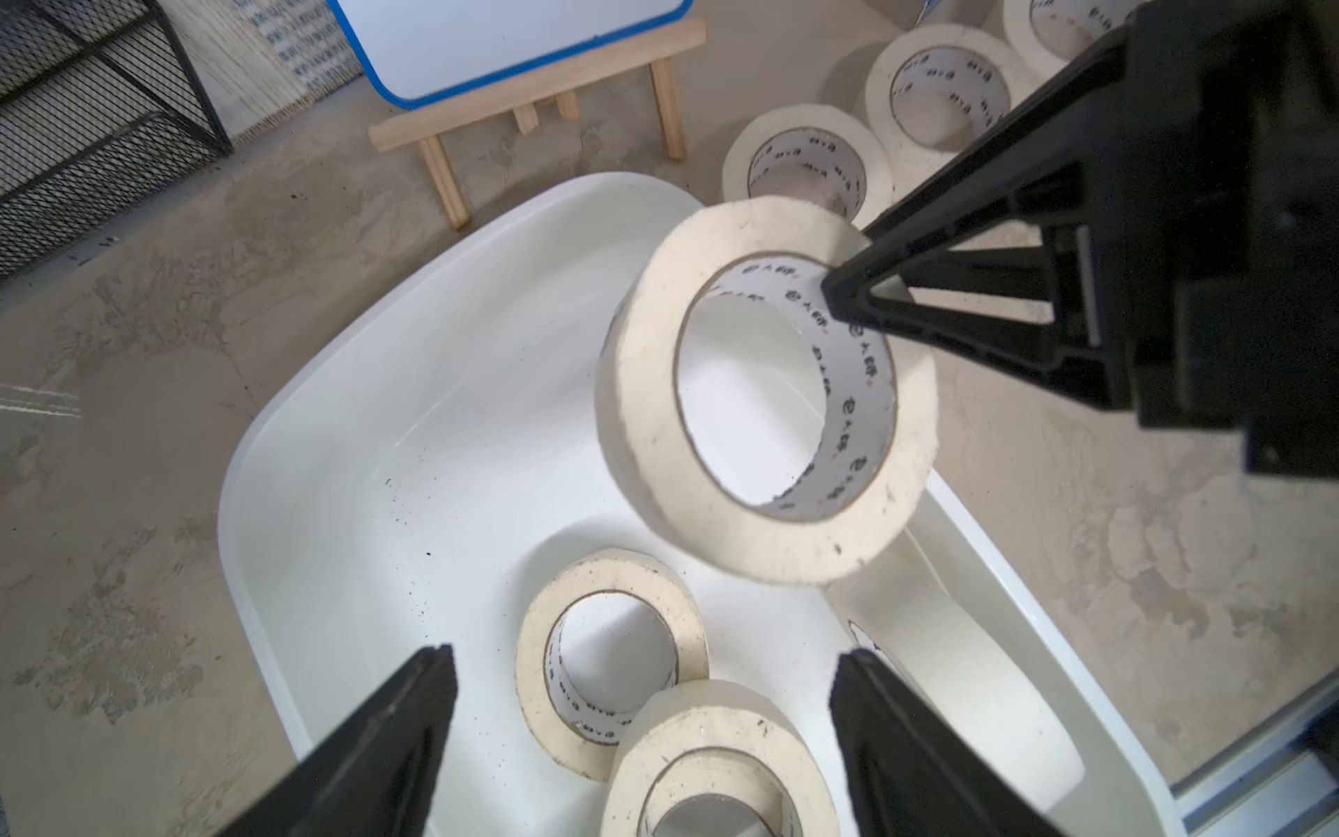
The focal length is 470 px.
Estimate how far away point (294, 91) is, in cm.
39.9
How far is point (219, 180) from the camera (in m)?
0.38
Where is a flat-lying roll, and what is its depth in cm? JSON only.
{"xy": [1001, 713], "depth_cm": 20.2}
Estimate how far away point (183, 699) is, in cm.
32.1
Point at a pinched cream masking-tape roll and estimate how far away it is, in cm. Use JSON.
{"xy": [708, 739], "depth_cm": 23.5}
